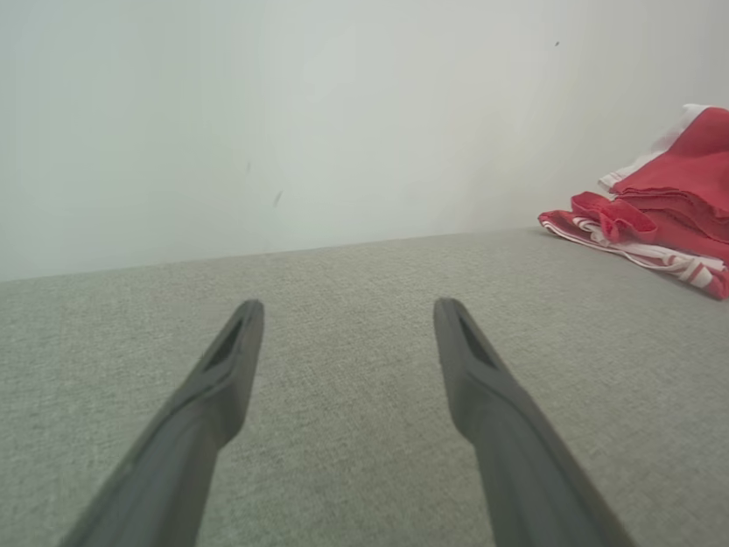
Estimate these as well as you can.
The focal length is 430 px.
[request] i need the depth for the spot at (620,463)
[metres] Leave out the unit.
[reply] 0.156
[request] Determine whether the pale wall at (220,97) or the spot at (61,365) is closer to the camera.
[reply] spot at (61,365)
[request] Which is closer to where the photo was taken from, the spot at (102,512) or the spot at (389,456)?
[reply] spot at (102,512)
